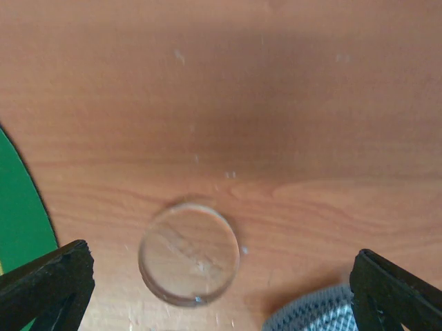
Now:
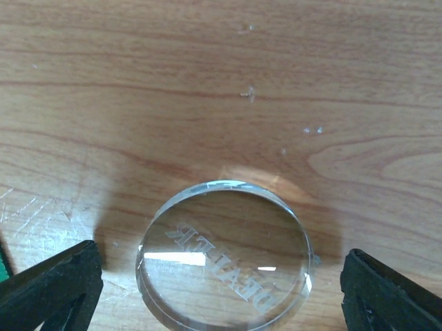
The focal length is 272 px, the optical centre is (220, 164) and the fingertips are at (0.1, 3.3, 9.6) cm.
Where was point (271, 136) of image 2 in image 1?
[209, 180]
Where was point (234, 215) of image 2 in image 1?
[193, 224]
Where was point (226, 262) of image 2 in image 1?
[189, 252]
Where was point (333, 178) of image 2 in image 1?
[245, 200]
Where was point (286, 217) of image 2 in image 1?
[222, 224]
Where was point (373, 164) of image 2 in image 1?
[266, 191]
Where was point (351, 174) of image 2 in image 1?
[254, 197]
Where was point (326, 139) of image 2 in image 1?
[238, 179]
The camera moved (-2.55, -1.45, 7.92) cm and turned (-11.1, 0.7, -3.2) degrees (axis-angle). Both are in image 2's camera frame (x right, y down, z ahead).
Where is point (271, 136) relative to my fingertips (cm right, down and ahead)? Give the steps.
Match in image 1: (209, 180)
Lens distortion: small
Corrected for the turn = (209, 180) rotated by (11.1, -0.7, 3.2) degrees = (206, 126)
Disparity in x = 206 − 271 = -65 px
Pixels from centre = 206 − 220 = -14 px
Depth = (focal length × move right − pixels from centre × move ahead) ÷ disparity = (272 × (-2.55) − (-14) × 7.92) ÷ (-65) = (-693.6 − (-110.88)) ÷ (-65) = -582.72 ÷ (-65) = 9.0 cm
Right of the camera = (x − centre x) × depth ÷ focal length = (271 − 220) × 9.0 ÷ 272 = 1.7 cm
Down from the camera = (y − centre y) × depth ÷ focal length = (136 − 164) × 9.0 ÷ 272 = -0.9 cm
Offset = (right, down, depth) − fingertips = (1.7, -0.9, 9.0) − (0.1, 3.3, 9.6) = (1.6, -4.2, -0.6) cm
If I closed now, would that point be between the fingertips? no
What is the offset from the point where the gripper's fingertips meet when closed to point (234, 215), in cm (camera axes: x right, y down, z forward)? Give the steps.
Match in image 1: (193, 224)
Lens distortion: small
Corrected for the turn = (193, 224) rotated by (11.1, -0.7, 3.2) degrees = (188, 169)
Disparity in x = 188 − 234 = -46 px
Pixels from centre = 188 − 220 = -32 px
Depth = (focal length × move right − pixels from centre × move ahead) ÷ disparity = (272 × (-2.55) − (-32) × 7.92) ÷ (-46) = (-693.6 − (-253.44)) ÷ (-46) = -440.16 ÷ (-46) = 9.6 cm
Right of the camera = (x − centre x) × depth ÷ focal length = (234 − 220) × 9.6 ÷ 272 = 0.5 cm
Down from the camera = (y − centre y) × depth ÷ focal length = (215 − 164) × 9.6 ÷ 272 = 1.8 cm
Offset = (right, down, depth) − fingertips = (0.5, 1.8, 9.6) − (0.1, 3.3, 9.6) = (0.4, -1.5, 0.0) cm
If I closed now, would that point be between the fingertips? maybe
